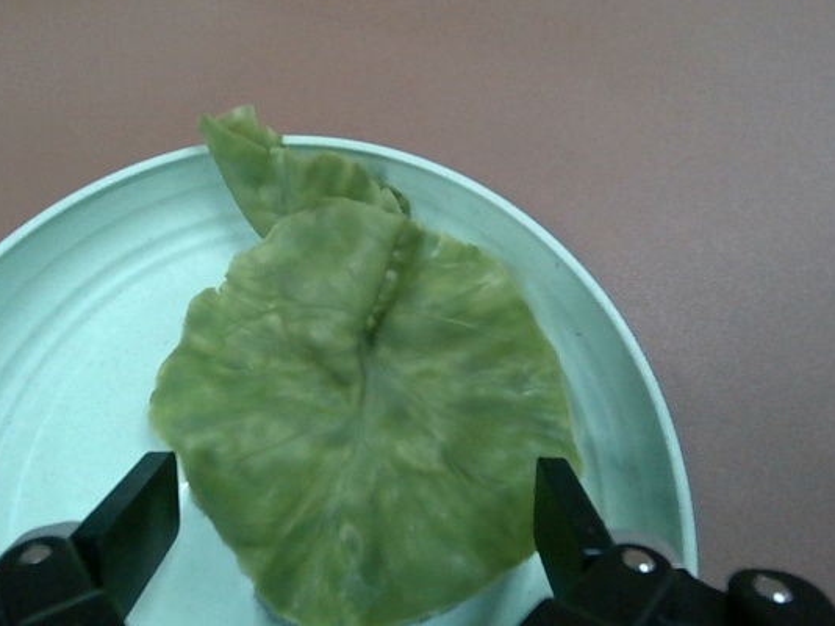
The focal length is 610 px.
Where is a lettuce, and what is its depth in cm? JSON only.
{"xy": [357, 399], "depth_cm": 17.0}
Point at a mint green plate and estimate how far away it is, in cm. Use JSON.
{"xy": [24, 376], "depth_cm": 16.8}
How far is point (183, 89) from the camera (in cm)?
22.7
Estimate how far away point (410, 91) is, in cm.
23.2
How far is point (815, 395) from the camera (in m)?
0.183
